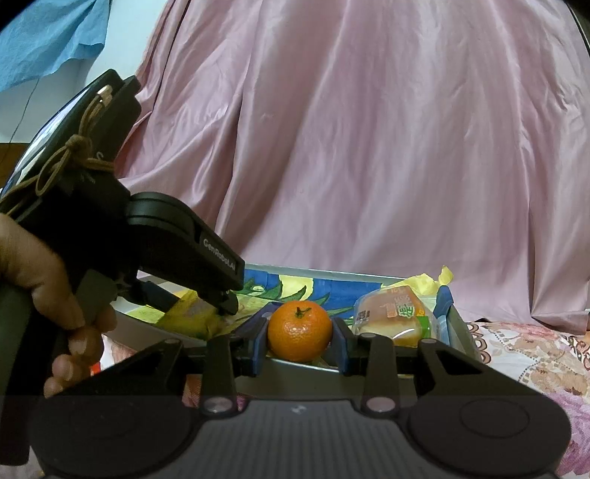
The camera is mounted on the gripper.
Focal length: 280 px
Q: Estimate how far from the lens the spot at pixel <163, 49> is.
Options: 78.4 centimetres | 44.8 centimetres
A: 44.8 centimetres
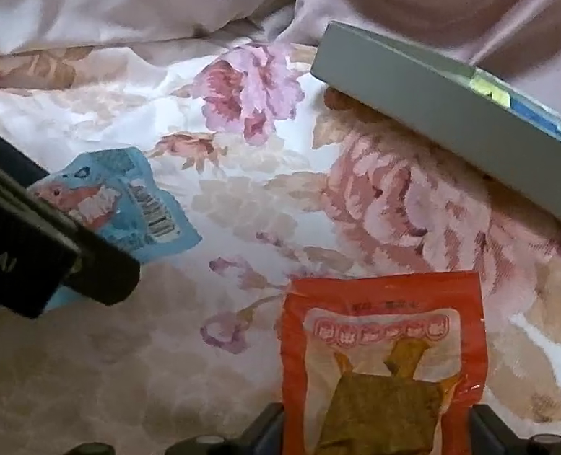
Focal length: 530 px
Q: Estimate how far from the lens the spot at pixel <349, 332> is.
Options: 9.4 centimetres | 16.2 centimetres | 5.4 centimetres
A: 16.2 centimetres
